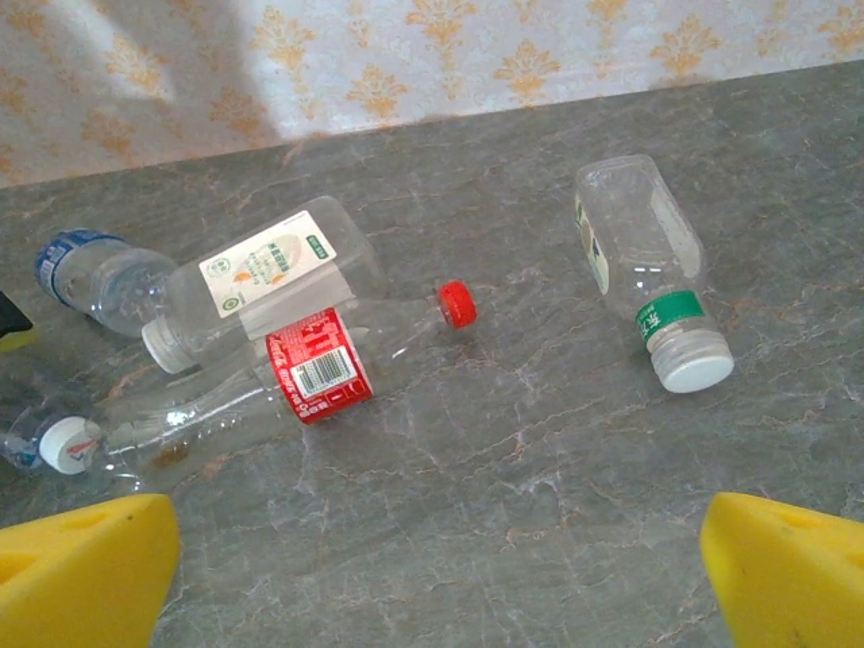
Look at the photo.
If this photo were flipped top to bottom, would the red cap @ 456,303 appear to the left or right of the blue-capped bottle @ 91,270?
right
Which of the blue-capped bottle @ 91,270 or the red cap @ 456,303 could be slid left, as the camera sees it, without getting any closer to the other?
the blue-capped bottle
